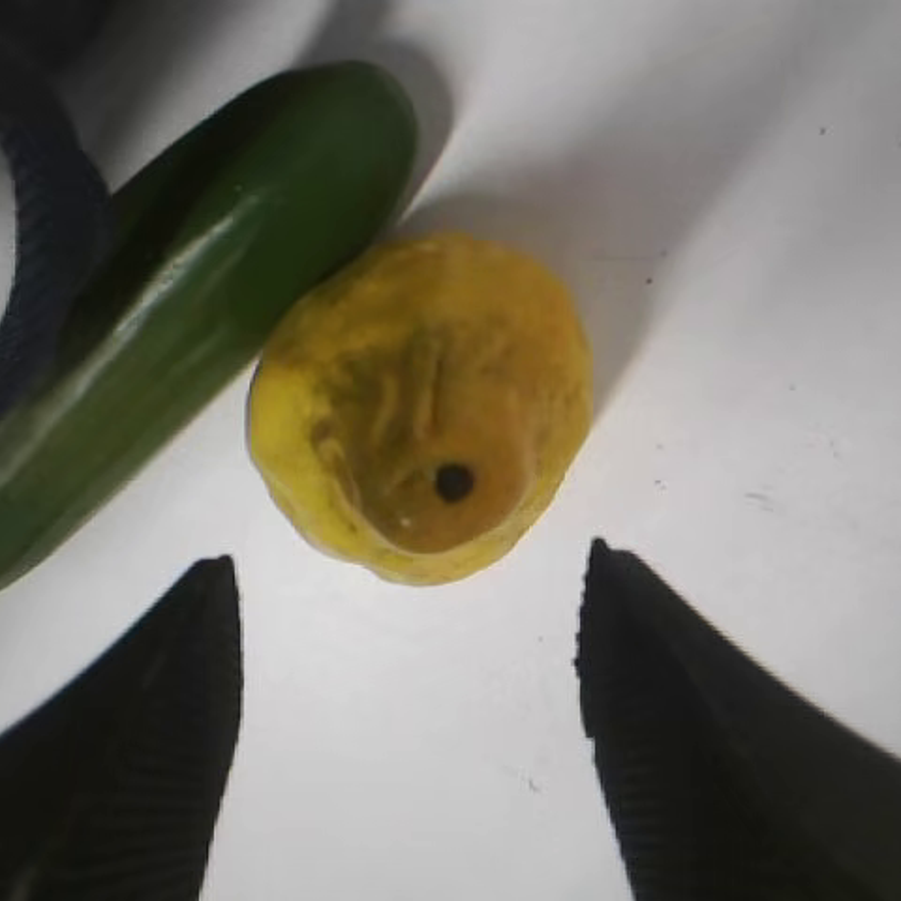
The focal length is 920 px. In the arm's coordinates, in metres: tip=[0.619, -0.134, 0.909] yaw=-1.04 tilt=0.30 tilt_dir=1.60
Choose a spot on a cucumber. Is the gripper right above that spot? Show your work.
Cucumber: at (158, 320)
Where the gripper would land: (458, 510)
Error right in the picture: about -0.070 m
Error up in the picture: about 0.024 m
Picture right, in the arm's axes = (cos(yaw), sin(yaw)) = (cos(-1.04), sin(-1.04)) = (0.506, -0.862)
Picture up, in the arm's axes = (-sin(yaw), cos(yaw)) = (0.862, 0.506)
Move = error right * picture right + error up * picture up = -0.070 * (0.506, -0.862) + 0.024 * (0.862, 0.506) = (-0.015, 0.072) m
New position = tip + move = (0.619, -0.134) + (-0.015, 0.072) = (0.604, -0.062) m
Distance to move = sqrt((-0.015)^2 + 0.072^2) = 0.074 m
Lined up (within 0.02 m)? 0.074 >= 0.02, so no
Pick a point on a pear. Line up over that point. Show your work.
Pear: at (425, 402)
Where the gripper would land: (458, 510)
Error right in the picture: about -0.007 m
Error up in the picture: about 0.016 m
Picture right, in the arm's axes = (cos(yaw), sin(yaw)) = (cos(-1.04), sin(-1.04)) = (0.506, -0.862)
Picture up, in the arm's axes = (-sin(yaw), cos(yaw)) = (0.862, 0.506)
Move = error right * picture right + error up * picture up = -0.007 * (0.506, -0.862) + 0.016 * (0.862, 0.506) = (0.010, 0.014) m
New position = tip + move = (0.619, -0.134) + (0.010, 0.014) = (0.629, -0.120) m
Distance to move = sqrt(0.010^2 + 0.014^2) = 0.017 m
Lined up to begin with (within 0.02 m)? 0.017 < 0.02, so yes
